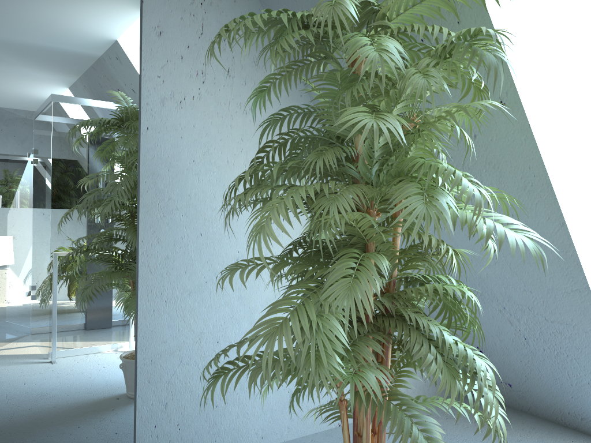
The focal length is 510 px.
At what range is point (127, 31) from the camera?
218 centimetres

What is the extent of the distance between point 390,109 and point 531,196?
1.01m

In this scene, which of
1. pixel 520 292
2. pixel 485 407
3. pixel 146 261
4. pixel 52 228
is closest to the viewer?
pixel 485 407

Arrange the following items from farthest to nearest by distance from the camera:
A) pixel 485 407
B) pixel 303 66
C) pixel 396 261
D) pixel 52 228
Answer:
pixel 52 228, pixel 303 66, pixel 396 261, pixel 485 407

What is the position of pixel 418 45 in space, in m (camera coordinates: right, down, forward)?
(0.36, -0.52, 1.51)

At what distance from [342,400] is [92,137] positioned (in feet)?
4.72

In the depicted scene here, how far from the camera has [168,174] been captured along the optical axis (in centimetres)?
228

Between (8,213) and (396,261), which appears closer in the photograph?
(396,261)

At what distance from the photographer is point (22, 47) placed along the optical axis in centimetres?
196

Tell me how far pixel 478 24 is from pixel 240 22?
3.03 feet

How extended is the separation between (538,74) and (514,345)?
1.53m

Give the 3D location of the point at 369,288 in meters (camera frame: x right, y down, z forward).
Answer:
(0.18, 0.16, 1.25)

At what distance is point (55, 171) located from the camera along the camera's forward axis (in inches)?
80.1

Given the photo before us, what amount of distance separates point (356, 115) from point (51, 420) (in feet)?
5.77

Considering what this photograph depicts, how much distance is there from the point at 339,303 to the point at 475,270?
1607 mm

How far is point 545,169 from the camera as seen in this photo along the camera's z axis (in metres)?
1.98

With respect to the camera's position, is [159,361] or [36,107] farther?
[159,361]

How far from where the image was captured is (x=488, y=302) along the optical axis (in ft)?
8.92

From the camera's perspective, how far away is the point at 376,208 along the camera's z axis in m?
1.46

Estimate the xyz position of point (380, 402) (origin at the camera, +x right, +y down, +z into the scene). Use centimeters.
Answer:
(23, 49, 138)

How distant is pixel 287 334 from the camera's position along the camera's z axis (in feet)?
3.83

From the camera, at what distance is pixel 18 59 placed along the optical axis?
1956mm

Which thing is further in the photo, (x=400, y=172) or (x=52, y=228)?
(x=52, y=228)
